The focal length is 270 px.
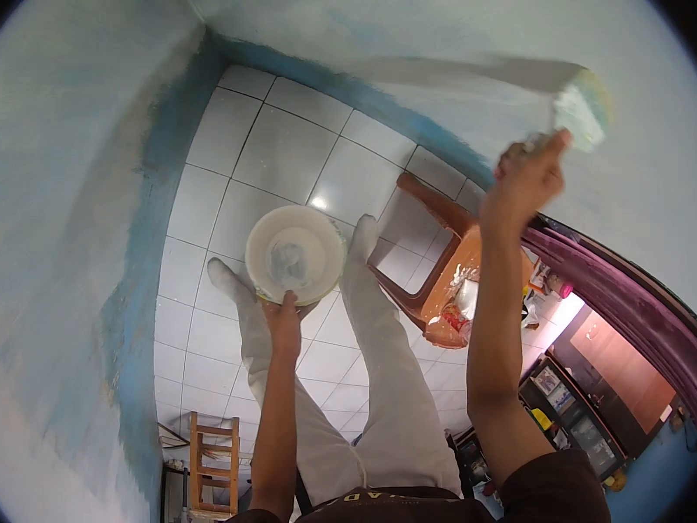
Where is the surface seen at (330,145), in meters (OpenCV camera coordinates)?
(-0.060, -0.405, 0.875)

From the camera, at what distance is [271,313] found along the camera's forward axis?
438mm

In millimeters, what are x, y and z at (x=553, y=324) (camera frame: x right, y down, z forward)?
(1943, 568, 1929)

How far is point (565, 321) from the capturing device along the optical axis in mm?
1884

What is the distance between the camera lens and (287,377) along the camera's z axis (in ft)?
1.300

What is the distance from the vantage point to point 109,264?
0.417 m

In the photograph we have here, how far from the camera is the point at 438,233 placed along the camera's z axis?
1162mm

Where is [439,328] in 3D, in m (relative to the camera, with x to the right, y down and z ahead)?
(0.306, 0.220, 0.841)

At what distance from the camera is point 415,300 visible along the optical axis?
0.798m

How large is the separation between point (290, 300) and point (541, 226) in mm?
1033

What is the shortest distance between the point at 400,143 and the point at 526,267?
64.6 cm

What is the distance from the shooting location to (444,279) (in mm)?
750

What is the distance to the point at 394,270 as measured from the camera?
1.152 m

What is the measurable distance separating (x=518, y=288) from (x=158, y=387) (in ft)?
5.342

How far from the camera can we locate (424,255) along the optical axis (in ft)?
3.858
